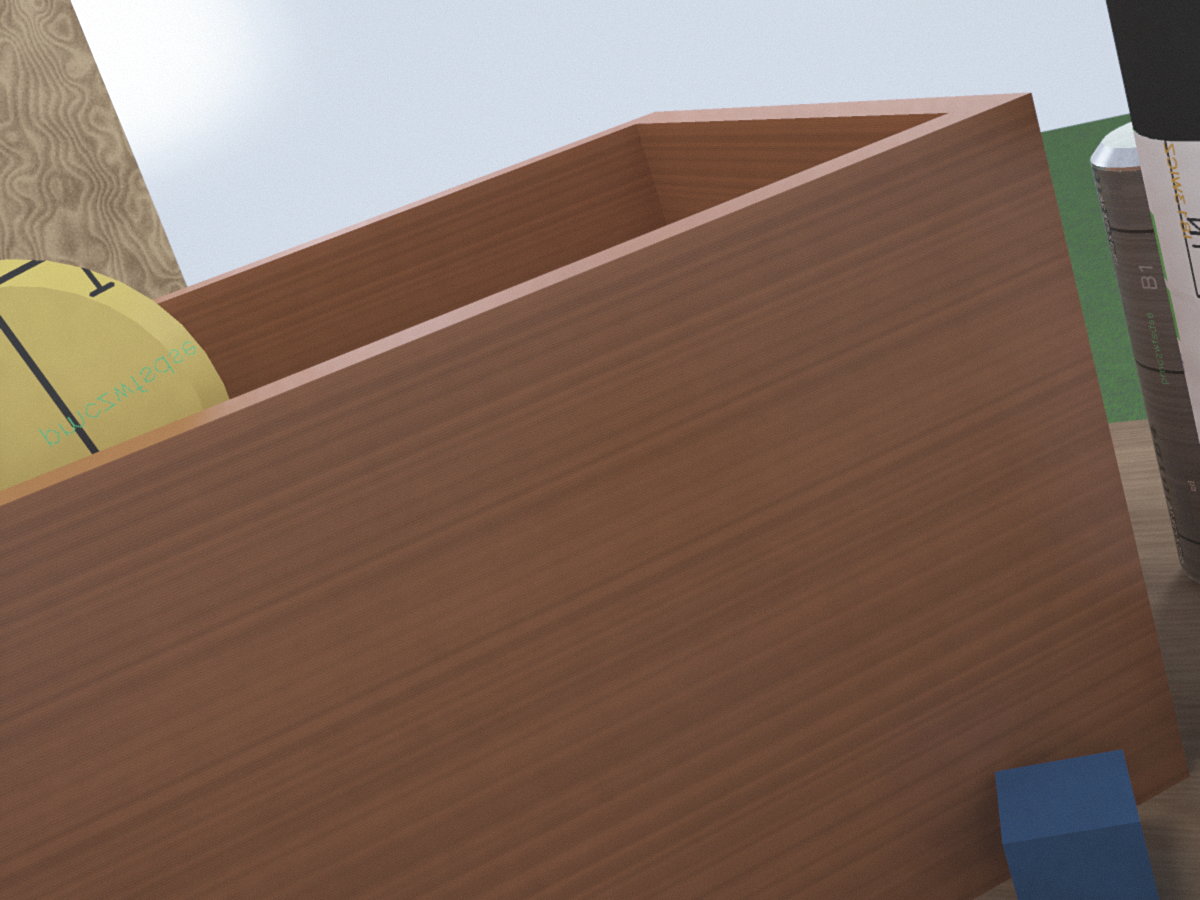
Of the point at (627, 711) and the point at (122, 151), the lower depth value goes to the point at (627, 711).
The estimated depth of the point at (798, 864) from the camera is 34.9 centimeters.
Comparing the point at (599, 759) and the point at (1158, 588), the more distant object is the point at (1158, 588).
